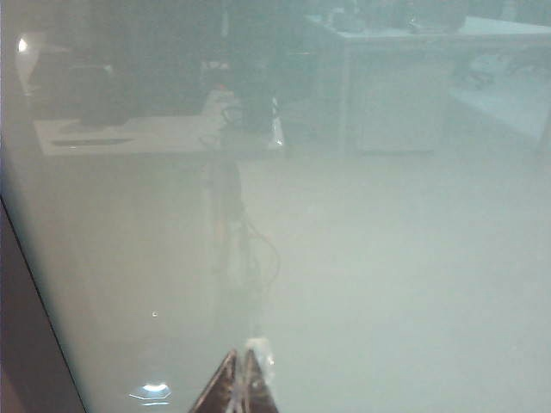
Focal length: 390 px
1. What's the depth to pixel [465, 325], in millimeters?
322 mm.
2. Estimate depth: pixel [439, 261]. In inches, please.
11.4 in.
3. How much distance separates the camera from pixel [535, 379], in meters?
0.357 m.
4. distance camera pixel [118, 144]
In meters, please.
0.245 m.
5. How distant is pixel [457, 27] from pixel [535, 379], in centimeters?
32.2 cm.
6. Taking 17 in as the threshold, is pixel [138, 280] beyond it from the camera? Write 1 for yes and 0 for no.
0
